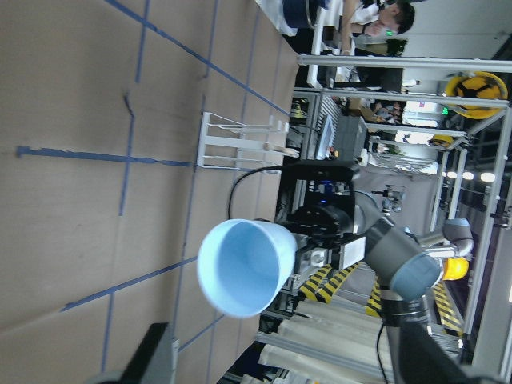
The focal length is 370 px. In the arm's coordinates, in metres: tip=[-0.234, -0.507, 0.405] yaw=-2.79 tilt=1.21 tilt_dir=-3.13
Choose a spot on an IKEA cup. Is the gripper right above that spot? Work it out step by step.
IKEA cup: at (246, 259)
Going straight down, the gripper lands: left of the picture
Gap right in the picture ≈ 0.154 m
Gap up in the picture ≈ -0.086 m
Picture right, in the arm's axes = (cos(yaw), sin(yaw)) = (cos(-2.79), sin(-2.79)) = (-0.939, -0.344)
Picture up, in the arm's axes = (-sin(yaw), cos(yaw)) = (0.344, -0.939)
Move = gap right × picture right + gap up × picture up = 0.154 × (-0.939, -0.344) + (-0.086) × (0.344, -0.939) = (-0.174, 0.028) m
Target = tip + move = (-0.234, -0.507) + (-0.174, 0.028) = (-0.408, -0.479) m
Length of the move = √((-0.174)² + 0.028²) = 0.176 m
Lined up (within 0.02 m)? 0.176 ≥ 0.02, so no
